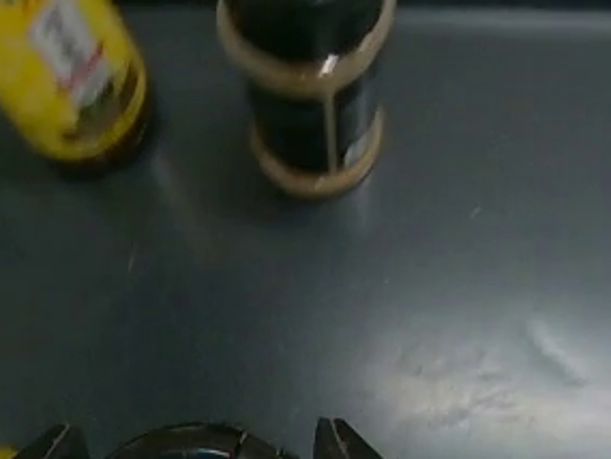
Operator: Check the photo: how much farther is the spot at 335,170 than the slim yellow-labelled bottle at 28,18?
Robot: approximately 5.4 centimetres
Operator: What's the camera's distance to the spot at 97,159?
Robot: approximately 26.6 centimetres
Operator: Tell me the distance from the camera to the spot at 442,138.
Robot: approximately 27.4 centimetres
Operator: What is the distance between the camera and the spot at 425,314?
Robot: approximately 25.7 centimetres
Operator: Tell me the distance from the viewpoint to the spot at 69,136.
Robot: approximately 24.7 centimetres
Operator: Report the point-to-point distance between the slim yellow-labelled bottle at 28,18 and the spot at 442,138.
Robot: approximately 13.3 centimetres
